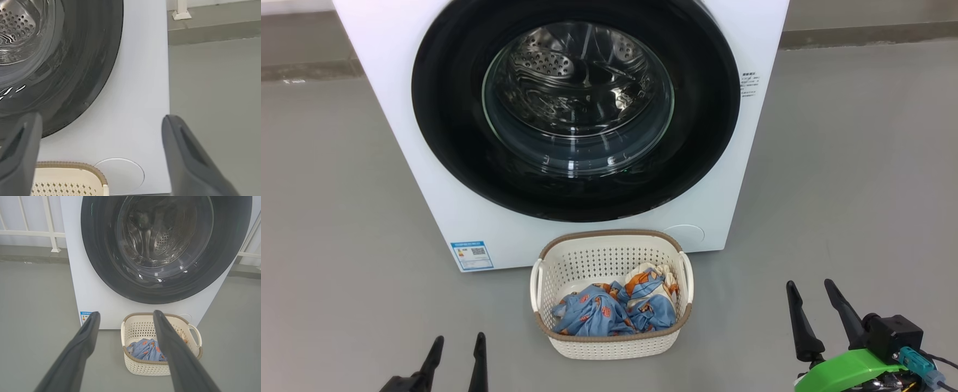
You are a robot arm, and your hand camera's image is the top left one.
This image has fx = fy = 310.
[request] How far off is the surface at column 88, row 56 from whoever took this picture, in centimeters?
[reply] It's 41.0 cm away.
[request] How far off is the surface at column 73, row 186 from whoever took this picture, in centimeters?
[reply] It's 56.6 cm away.
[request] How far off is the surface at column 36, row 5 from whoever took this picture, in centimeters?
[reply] It's 43.1 cm away.
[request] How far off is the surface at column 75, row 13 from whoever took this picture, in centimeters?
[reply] It's 38.5 cm away.
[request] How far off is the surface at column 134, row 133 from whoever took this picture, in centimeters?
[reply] It's 53.0 cm away.
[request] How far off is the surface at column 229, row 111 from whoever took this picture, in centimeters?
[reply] It's 83.0 cm away.
